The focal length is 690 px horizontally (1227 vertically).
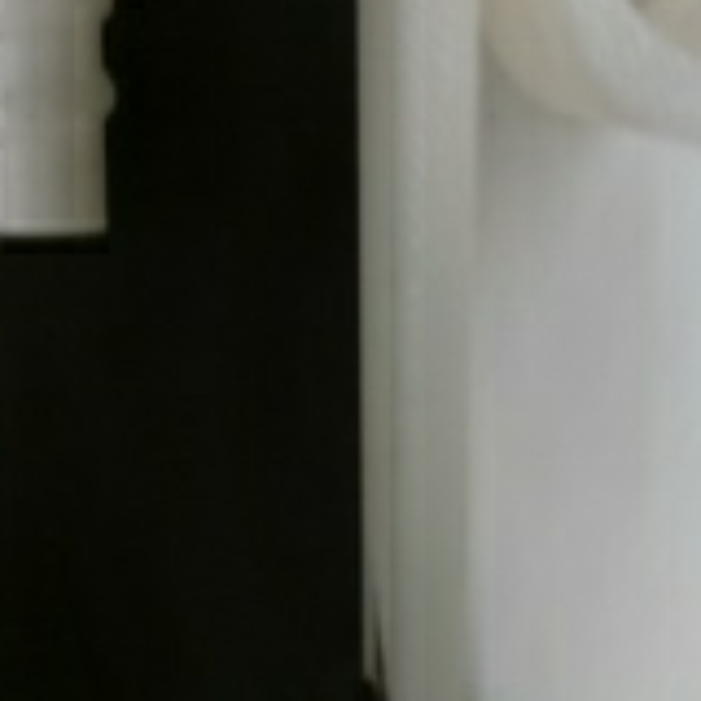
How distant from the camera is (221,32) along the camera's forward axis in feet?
0.462

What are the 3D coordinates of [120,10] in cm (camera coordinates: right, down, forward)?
(-4.5, -3.7, 13.8)

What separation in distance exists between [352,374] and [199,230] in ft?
0.119

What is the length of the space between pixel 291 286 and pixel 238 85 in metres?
0.025

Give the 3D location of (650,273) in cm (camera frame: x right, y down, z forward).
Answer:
(5.8, -0.8, 13.3)

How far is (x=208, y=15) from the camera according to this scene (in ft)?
0.461

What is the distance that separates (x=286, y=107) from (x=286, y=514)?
49 mm

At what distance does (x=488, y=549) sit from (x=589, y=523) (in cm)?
2.1

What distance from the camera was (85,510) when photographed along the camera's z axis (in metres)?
0.145

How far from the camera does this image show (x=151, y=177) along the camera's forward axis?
14.1 centimetres

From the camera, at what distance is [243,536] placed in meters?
0.149

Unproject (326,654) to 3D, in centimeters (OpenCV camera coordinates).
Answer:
(-0.5, 3.8, 15.3)

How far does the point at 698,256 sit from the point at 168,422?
0.108m

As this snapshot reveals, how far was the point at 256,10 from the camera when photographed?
0.141 meters

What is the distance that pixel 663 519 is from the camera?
5.41 inches

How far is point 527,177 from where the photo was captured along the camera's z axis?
12.9 centimetres

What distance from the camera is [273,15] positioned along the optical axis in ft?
0.465

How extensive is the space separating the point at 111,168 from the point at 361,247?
5.1 centimetres
